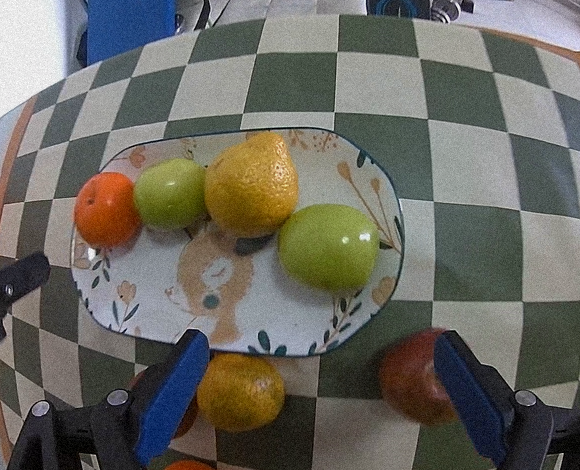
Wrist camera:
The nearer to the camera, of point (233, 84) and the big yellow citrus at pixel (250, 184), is the big yellow citrus at pixel (250, 184).
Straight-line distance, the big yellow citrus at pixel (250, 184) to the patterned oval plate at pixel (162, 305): 4.9 inches.
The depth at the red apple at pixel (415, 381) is 5.7 inches.
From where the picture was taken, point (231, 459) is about 7.8 inches away.
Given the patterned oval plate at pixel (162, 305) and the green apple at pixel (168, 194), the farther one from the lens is the patterned oval plate.
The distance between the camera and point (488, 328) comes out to 7.4 inches.
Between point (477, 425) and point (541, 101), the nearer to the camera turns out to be point (477, 425).
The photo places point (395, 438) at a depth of 7.2 inches.
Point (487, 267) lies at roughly 7.7 inches from the camera.
